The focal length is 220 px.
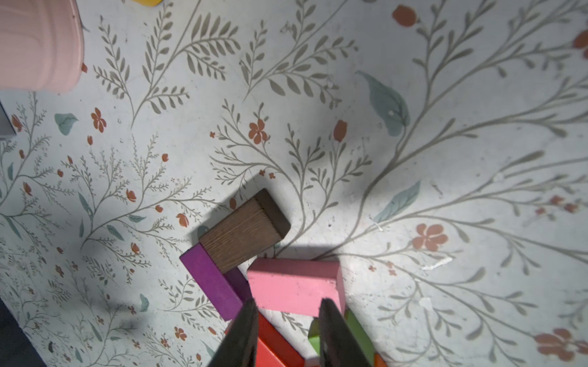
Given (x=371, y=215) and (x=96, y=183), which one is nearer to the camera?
(x=371, y=215)

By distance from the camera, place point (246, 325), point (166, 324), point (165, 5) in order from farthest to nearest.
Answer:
point (166, 324) → point (165, 5) → point (246, 325)

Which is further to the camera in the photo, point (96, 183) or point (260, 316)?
point (96, 183)

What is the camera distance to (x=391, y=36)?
0.096 metres

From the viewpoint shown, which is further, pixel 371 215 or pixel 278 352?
pixel 278 352

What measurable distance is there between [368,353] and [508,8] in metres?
0.171

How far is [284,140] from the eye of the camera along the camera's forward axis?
12.6cm

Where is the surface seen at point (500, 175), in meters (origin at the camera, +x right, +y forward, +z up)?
(0.090, 0.098, 0.003)

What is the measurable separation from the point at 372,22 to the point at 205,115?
0.102 metres

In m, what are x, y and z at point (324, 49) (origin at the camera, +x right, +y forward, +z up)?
(0.014, 0.106, 0.060)

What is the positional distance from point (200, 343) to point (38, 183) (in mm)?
232

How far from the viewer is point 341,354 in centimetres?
6.5

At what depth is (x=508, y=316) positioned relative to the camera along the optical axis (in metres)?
0.113

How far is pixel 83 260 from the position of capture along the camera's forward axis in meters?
0.247

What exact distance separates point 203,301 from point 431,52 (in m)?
0.226

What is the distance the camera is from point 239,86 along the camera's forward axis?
0.126m

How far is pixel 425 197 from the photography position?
0.110 meters

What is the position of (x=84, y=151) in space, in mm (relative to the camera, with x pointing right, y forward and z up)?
(-181, 190, 26)

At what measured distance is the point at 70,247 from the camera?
0.250 meters

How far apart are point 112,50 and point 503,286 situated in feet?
0.863

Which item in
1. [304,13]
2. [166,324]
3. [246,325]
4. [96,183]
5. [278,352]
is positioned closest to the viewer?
[246,325]

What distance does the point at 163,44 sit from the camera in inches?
5.30
